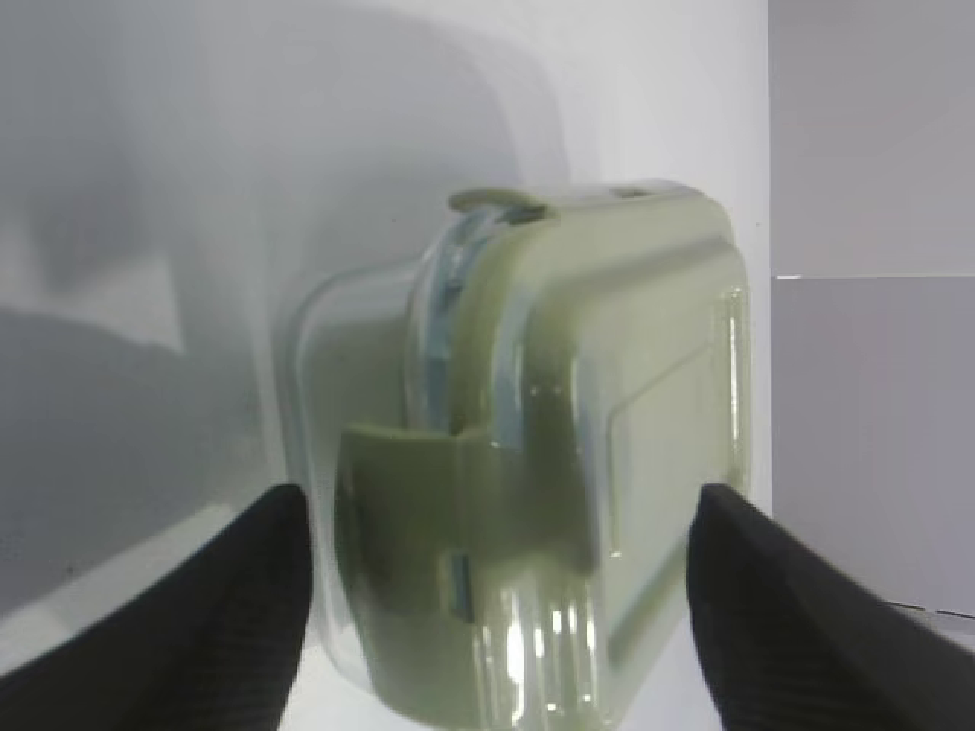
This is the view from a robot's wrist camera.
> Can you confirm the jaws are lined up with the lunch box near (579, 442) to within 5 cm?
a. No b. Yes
b
